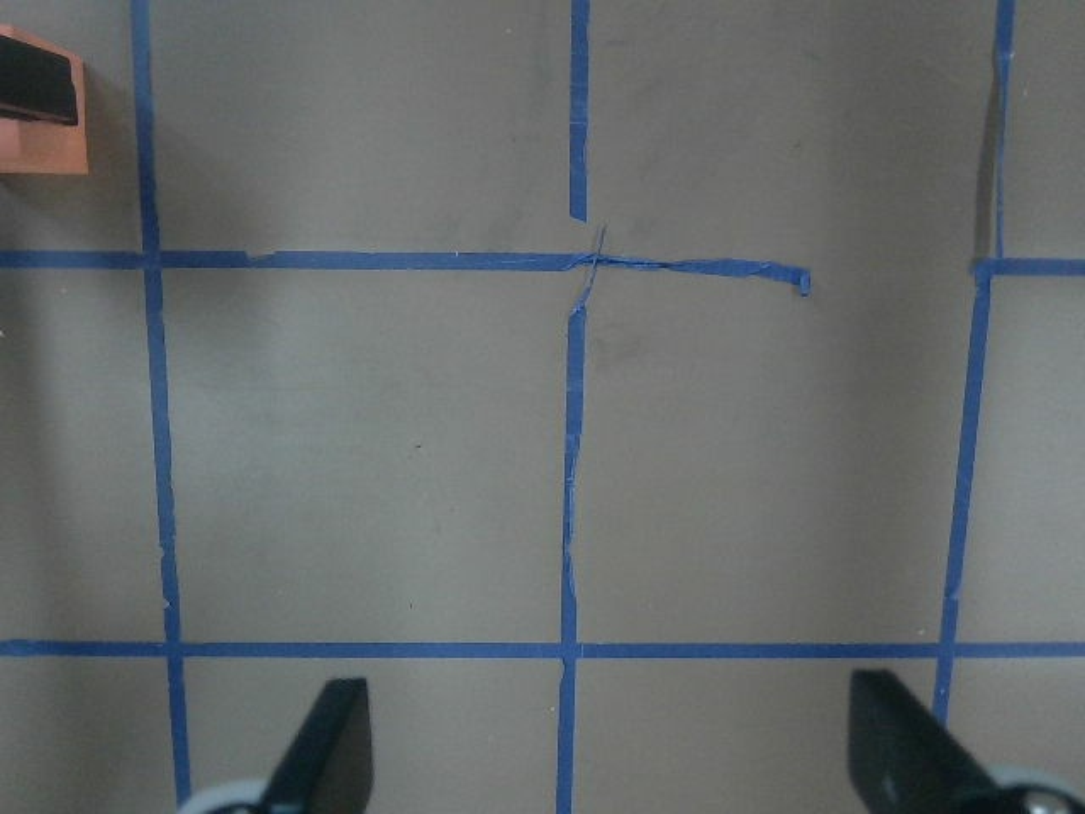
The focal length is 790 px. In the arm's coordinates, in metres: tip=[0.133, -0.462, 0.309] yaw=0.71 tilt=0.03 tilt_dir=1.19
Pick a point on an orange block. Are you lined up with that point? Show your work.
Orange block: at (51, 148)
Spot straight below the gripper: (557, 458)
Gap right in the picture ≈ -0.264 m
Gap up in the picture ≈ 0.178 m
Picture right, in the arm's axes = (cos(yaw), sin(yaw)) = (cos(0.71), sin(0.71)) = (0.758, 0.652)
Picture up, in the arm's axes = (-sin(yaw), cos(yaw)) = (-0.652, 0.758)
Move = gap right × picture right + gap up × picture up = -0.264 × (0.758, 0.652) + 0.178 × (-0.652, 0.758) = (-0.316, -0.037) m
Target = tip + move = (0.133, -0.462) + (-0.316, -0.037) = (-0.183, -0.499) m
Distance to move = √((-0.316)² + (-0.037)²) = 0.318 m
Lined up (within 0.02 m)? 0.318 ≥ 0.02, so no
